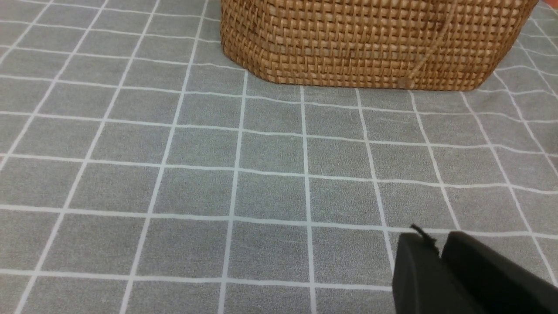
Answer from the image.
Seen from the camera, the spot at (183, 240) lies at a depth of 21.7 cm.
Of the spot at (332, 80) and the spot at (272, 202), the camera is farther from the spot at (332, 80).
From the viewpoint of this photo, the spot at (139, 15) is 37.2 cm away.
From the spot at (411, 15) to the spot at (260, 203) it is 17.8 cm.
